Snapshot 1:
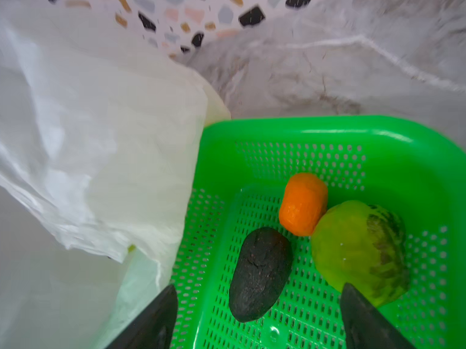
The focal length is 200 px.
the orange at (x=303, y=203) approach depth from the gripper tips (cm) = 10.4
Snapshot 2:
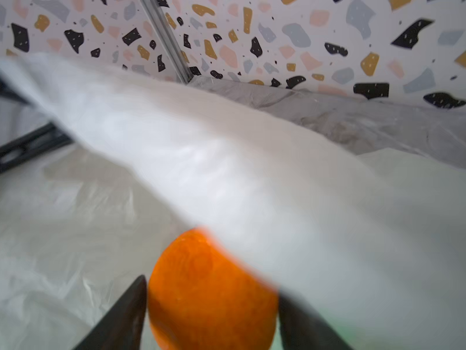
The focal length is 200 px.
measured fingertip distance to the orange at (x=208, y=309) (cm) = 2.6
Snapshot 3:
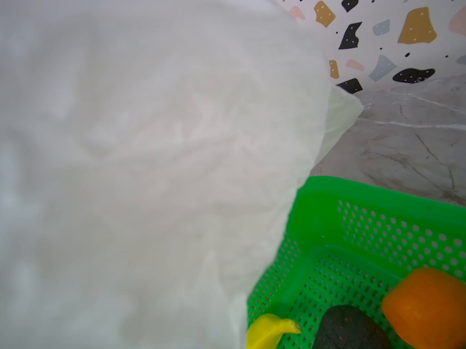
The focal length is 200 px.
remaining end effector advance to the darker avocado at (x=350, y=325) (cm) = 3.5
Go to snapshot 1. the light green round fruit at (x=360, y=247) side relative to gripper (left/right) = right
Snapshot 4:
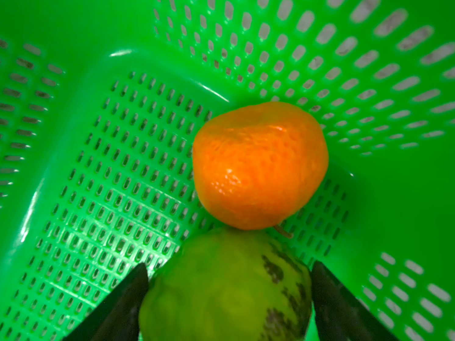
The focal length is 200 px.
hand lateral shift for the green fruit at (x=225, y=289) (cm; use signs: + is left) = 0.2
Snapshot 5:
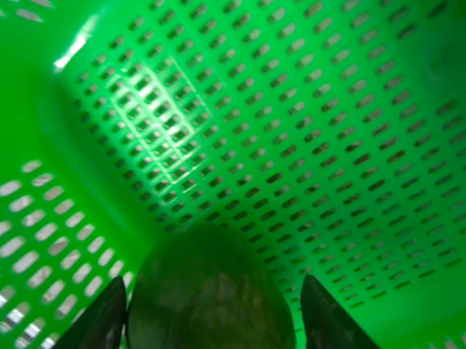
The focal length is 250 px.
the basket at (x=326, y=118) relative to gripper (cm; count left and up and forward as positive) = (-5.1, 4.7, 4.8)
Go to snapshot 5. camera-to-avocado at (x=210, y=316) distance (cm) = 7.9
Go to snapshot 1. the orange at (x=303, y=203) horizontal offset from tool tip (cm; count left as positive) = -4.1
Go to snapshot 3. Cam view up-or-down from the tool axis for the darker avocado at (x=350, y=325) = down
